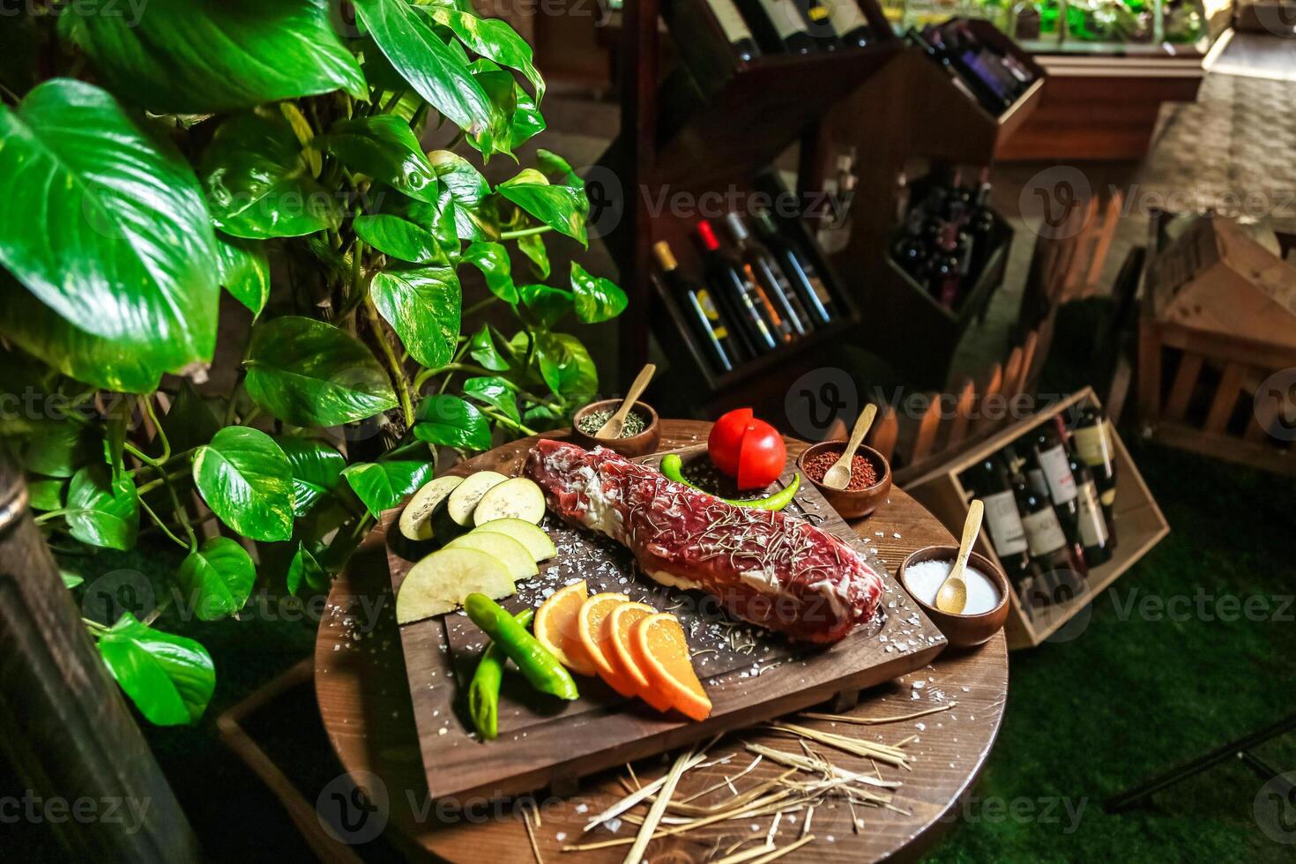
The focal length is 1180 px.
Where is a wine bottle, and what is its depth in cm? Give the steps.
Location: (1098, 458)
Edge pixels: (1086, 405), (1113, 544)
Apparent size = √((1113 − 1086)² + (544 − 405)²) = 142 px
Real size ≈ 26.6 cm
Distance = focal length × real size ÷ apparent size = 1180 × 26.6 ÷ 142 = 221.0 cm
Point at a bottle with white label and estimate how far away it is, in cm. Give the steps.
Location: (1003, 518)
Edge pixels: (985, 458), (1024, 595)
Apparent size = √((1024 − 985)² + (595 − 458)²) = 142 px
Real size ≈ 24.9 cm
Distance = focal length × real size ÷ apparent size = 1180 × 24.9 ÷ 142 = 206.9 cm
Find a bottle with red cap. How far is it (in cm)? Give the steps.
Location: (735, 293)
Edge pixels: (697, 221), (767, 350)
Apparent size = √((767 − 697)² + (350 − 221)²) = 147 px
Real size ≈ 31.0 cm
Distance = focal length × real size ÷ apparent size = 1180 × 31.0 ÷ 147 = 248.8 cm
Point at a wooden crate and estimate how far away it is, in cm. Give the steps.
Location: (1128, 519)
Edge pixels: (926, 475), (1141, 556)
Apparent size = √((1141 − 926)² + (556 − 475)²) = 230 px
Real size ≈ 42.0 cm
Distance = focal length × real size ÷ apparent size = 1180 × 42.0 ÷ 230 = 215.5 cm
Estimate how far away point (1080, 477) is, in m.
2.214
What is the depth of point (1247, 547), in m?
2.466
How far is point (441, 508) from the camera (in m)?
1.562
